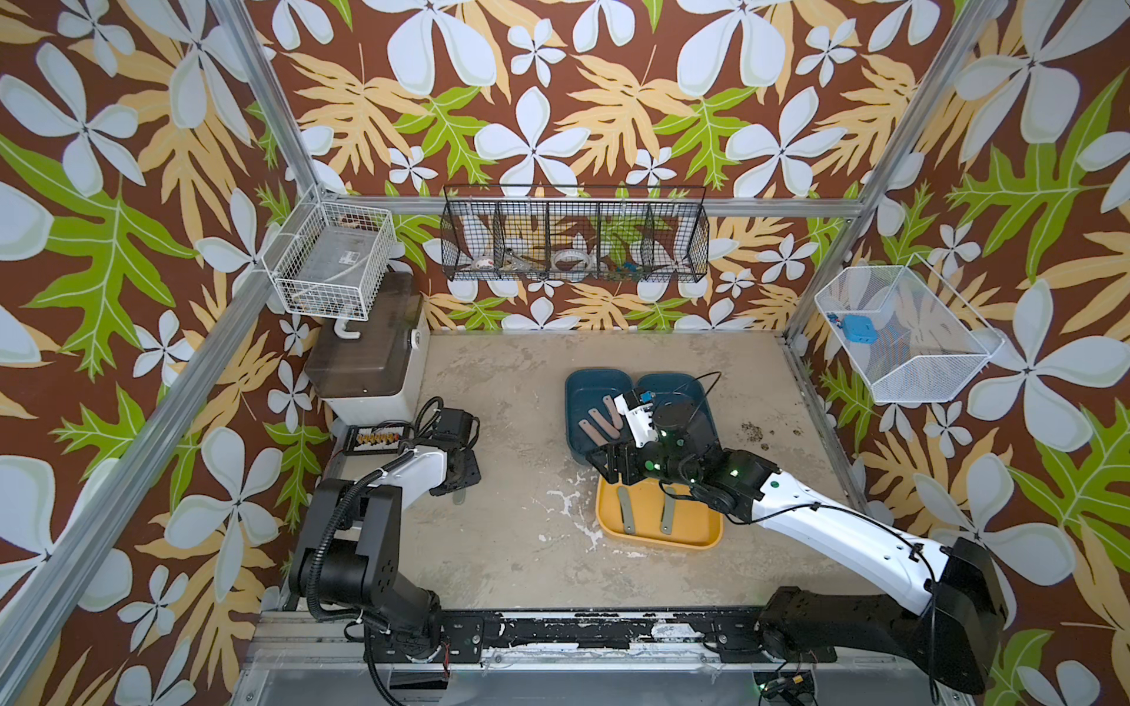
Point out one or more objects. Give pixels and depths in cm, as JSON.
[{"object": "yellow connector power board", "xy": [359, 439], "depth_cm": 98.7}, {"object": "brown lidded white container", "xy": [377, 369], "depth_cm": 87.8}]
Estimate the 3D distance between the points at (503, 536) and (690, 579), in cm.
37.1
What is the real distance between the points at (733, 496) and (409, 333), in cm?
77.5
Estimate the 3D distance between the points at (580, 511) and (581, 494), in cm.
3.9
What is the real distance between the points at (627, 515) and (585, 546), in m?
0.107
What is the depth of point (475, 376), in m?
1.137
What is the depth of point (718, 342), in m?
1.215
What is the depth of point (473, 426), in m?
0.816
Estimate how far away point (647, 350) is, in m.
1.204
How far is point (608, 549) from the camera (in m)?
0.857
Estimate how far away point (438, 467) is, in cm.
65.6
